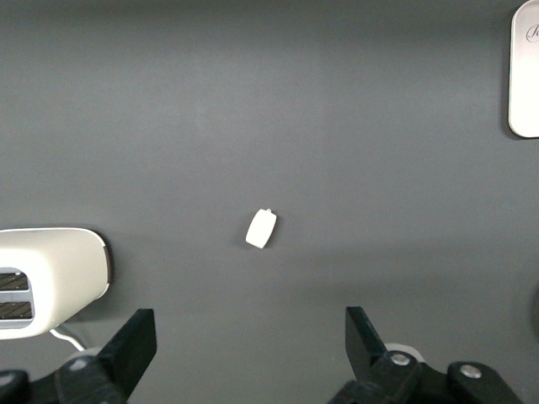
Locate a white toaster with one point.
<50, 279>
